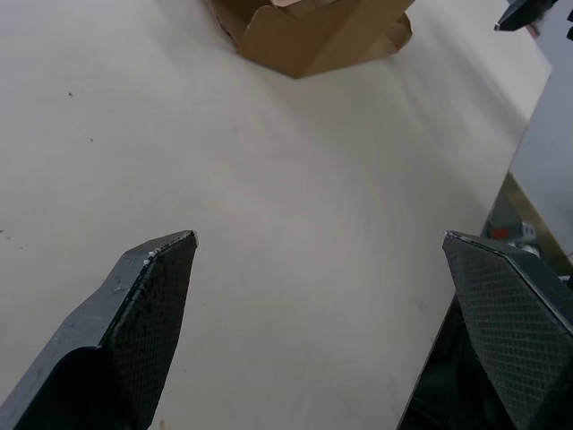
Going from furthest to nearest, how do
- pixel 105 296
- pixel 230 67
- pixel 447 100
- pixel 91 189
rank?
1. pixel 447 100
2. pixel 230 67
3. pixel 91 189
4. pixel 105 296

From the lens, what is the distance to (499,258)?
7.4 cm

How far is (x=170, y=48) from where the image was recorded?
163mm

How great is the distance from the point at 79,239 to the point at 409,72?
0.275 meters

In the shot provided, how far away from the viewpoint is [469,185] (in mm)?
265

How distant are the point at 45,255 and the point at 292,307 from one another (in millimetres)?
85

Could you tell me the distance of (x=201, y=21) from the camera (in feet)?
0.596

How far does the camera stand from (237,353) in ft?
0.378

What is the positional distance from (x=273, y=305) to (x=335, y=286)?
1.35 inches

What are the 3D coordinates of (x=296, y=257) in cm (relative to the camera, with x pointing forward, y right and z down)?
(15.1, 0.5, 1.9)

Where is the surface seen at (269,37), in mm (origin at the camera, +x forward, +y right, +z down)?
(181, -8, -90)

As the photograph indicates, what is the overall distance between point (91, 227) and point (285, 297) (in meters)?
0.073

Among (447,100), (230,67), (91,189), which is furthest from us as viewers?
(447,100)

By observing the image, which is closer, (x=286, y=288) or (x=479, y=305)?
(x=479, y=305)

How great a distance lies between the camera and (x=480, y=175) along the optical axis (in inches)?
11.08

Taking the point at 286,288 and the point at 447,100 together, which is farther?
the point at 447,100

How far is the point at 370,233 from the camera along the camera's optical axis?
0.603 ft

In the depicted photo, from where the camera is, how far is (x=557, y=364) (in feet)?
0.190

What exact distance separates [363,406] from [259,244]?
0.248ft

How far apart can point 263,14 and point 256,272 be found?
122 millimetres

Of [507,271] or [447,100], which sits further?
[447,100]

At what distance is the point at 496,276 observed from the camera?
0.075m

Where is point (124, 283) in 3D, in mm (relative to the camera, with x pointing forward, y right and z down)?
(65, -30, 13)
